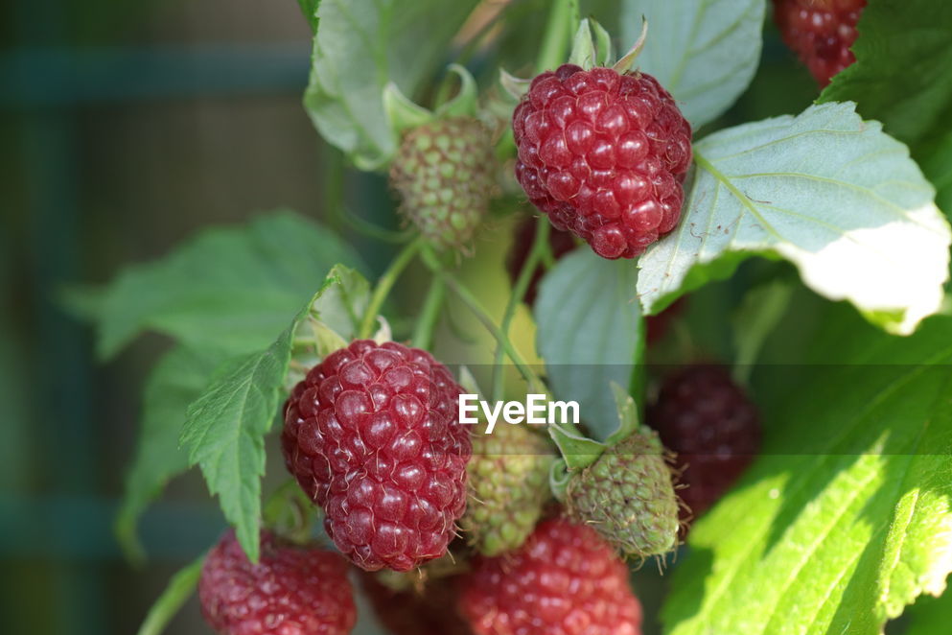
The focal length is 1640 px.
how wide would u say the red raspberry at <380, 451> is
Looks like 1.8 cm.
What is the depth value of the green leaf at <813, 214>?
It's 15.1 cm away.
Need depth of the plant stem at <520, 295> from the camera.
About 18.5 cm from the camera.
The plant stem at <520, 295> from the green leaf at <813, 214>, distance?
I get 4.4 cm.
